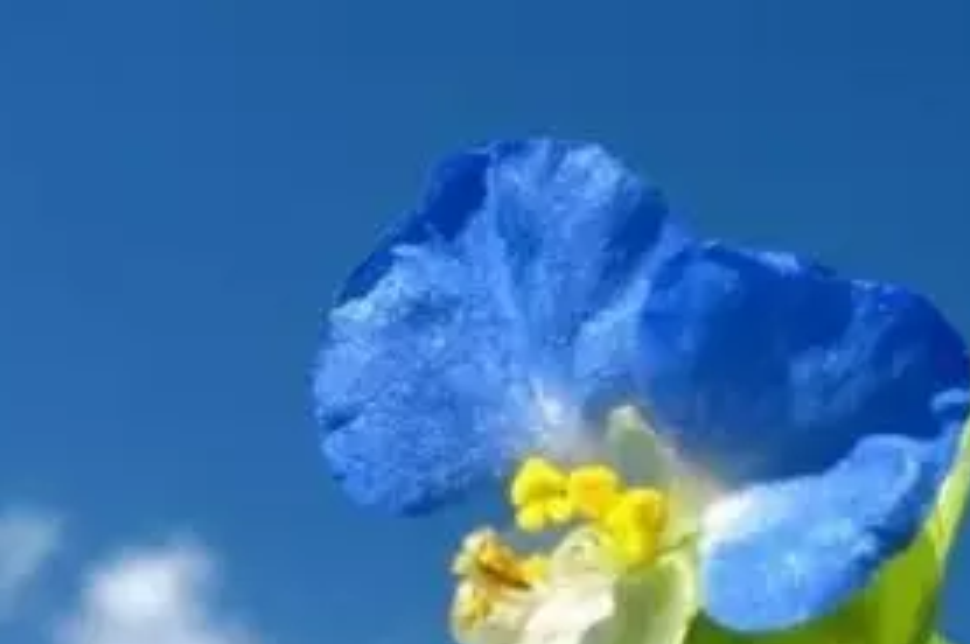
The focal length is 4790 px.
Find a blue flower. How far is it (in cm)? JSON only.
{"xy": [628, 414], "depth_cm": 16.8}
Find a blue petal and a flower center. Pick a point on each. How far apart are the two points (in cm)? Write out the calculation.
Blue petal: pixel (800, 421), depth ≈ 16.5 cm
Flower center: pixel (558, 516), depth ≈ 16.9 cm
Gap in the image plane ≈ 0.9 cm
Depth gap = 16.9 - 16.5 = 0.4 cm
Distance = √(gap in the image plane² + depth gap²) = √(0.9² + 0.4²) = 1.0 cm
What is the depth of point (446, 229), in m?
0.174
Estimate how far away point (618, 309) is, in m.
0.168
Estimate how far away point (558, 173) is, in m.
0.170
